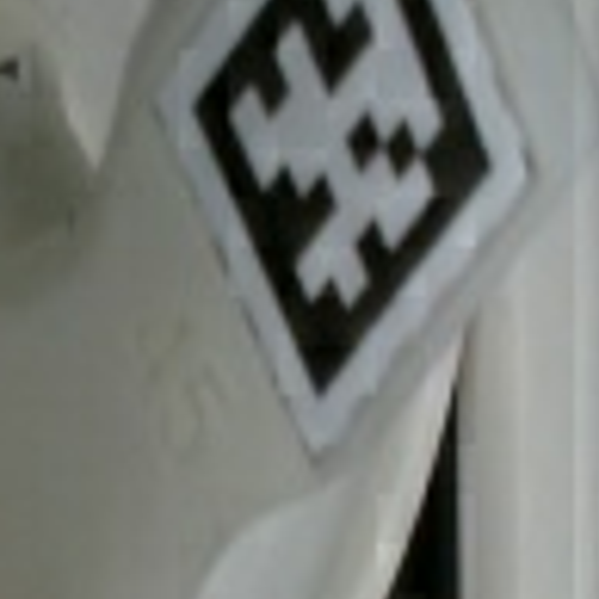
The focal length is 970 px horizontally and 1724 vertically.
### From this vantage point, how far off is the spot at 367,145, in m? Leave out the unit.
0.089

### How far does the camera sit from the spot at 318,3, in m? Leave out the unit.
0.086

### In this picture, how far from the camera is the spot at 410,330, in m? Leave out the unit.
0.093

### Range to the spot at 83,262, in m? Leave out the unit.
0.085

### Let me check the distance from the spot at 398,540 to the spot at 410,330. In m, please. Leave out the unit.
0.133

